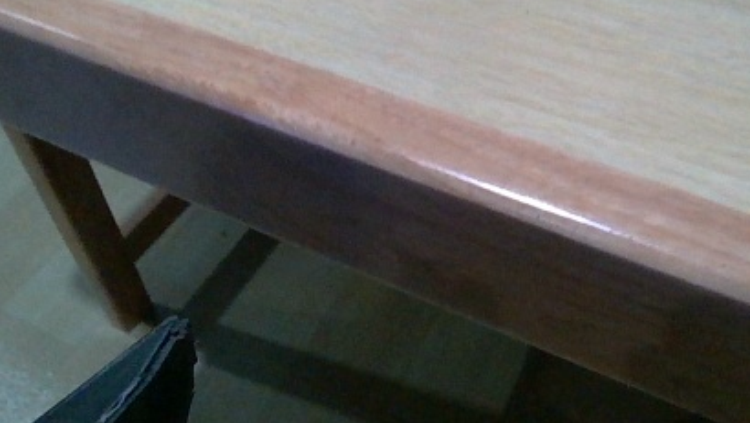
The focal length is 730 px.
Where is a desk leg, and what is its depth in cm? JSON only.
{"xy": [72, 196], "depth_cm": 77.8}
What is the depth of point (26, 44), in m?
0.176
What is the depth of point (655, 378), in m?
0.144
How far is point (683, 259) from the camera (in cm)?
12.5
